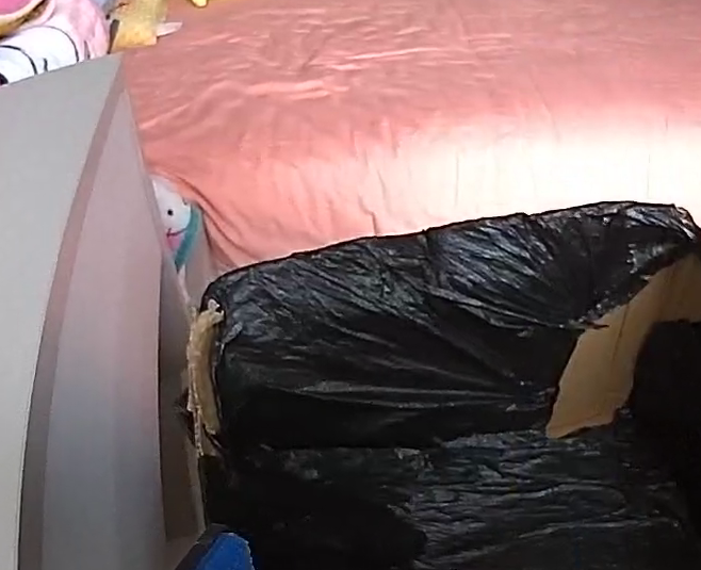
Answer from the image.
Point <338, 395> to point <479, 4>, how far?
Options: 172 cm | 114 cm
114 cm
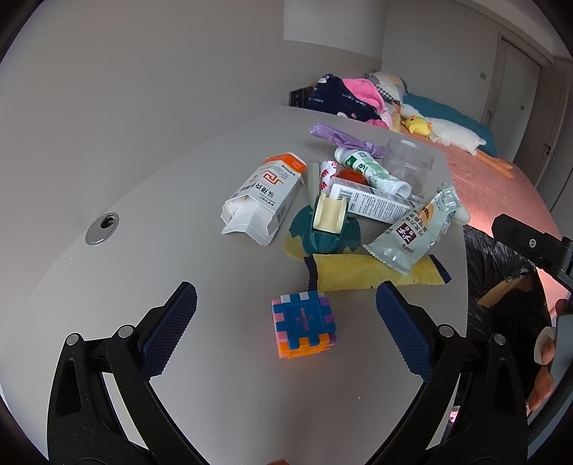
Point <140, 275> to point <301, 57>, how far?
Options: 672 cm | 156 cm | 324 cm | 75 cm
75 cm
